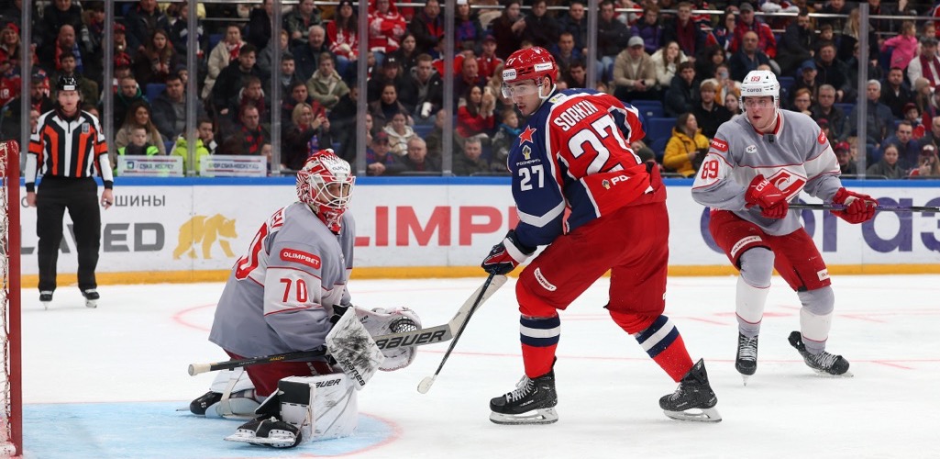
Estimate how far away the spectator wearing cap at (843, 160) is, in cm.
1912.5
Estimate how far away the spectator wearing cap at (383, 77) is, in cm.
1785.9
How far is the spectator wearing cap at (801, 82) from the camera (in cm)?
1929.7
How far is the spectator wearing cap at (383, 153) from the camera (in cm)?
1779.7
